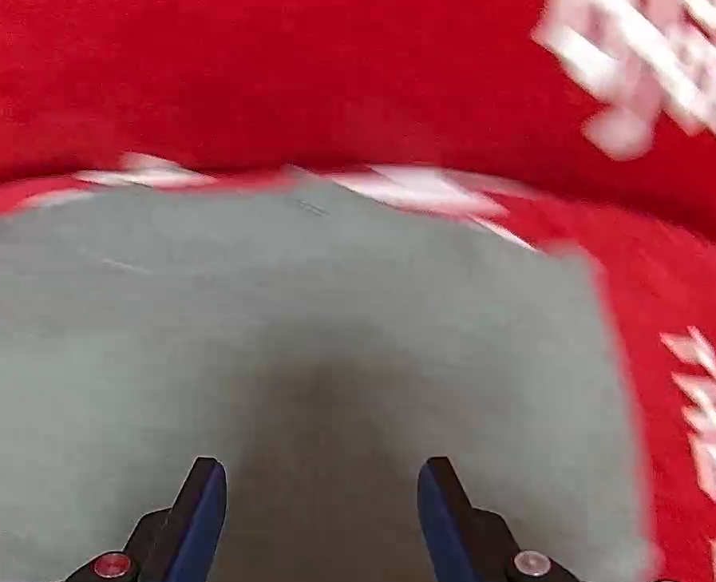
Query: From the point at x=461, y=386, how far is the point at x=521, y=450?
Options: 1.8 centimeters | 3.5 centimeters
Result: 3.5 centimeters
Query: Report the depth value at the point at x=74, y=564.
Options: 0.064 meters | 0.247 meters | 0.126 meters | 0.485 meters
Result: 0.126 meters
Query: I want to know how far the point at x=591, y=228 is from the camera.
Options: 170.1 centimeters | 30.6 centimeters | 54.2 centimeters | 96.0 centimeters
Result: 30.6 centimeters
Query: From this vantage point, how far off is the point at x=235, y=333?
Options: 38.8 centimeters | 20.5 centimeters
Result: 20.5 centimeters
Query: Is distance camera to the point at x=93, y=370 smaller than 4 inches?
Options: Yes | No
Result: No
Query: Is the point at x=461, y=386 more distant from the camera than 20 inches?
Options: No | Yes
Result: No
